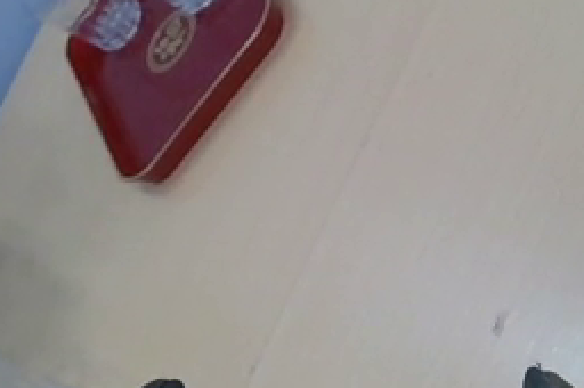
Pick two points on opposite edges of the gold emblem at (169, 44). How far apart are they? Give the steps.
True size ≈ 4.9 cm
Opposite edges: (155, 72), (184, 15)
Size in pixels = √((184 − 155)² + (72 − 15)²) = 64 px
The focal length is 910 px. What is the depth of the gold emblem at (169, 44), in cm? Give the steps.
Distance from the camera = focal length × true size ÷ size in pixels = 910 × 4.9 ÷ 64 = 69.7 cm
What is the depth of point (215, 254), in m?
0.56
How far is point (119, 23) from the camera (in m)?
0.72
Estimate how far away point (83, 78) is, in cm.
73.5
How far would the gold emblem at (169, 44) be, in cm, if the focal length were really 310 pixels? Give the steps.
Distance from the camera = focal length × true size ÷ size in pixels = 310 × 4.9 ÷ 64 = 23.7 cm
